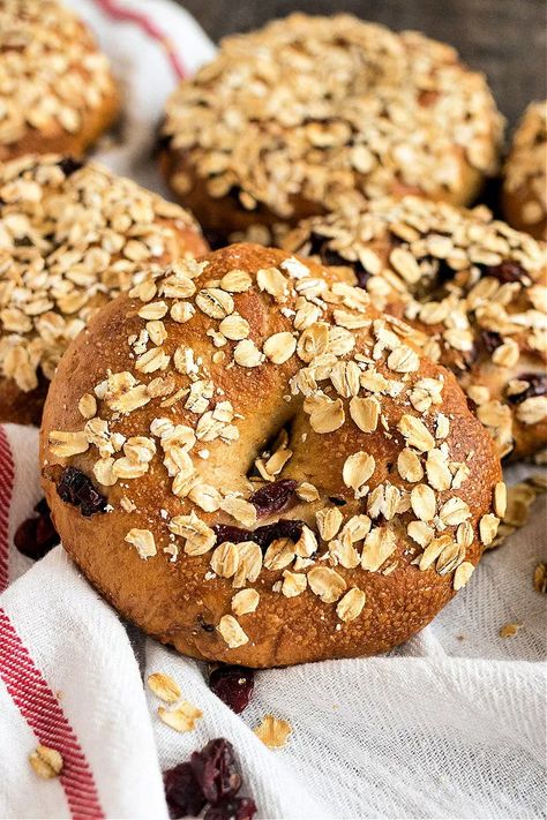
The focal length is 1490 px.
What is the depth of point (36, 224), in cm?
40.3
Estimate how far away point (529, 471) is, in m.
0.394
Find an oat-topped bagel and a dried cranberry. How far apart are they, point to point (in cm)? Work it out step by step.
Oat-topped bagel: pixel (267, 463), depth ≈ 33.1 cm
Dried cranberry: pixel (261, 532), depth ≈ 32.2 cm
Gap across the image ≈ 1.5 cm
Depth gap = 33.1 − 32.2 = 0.9 cm
Straight-line distance = √(gap across the image² + depth gap²) = √(1.5² + 0.9²) = 1.7 cm
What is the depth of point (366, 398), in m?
0.329
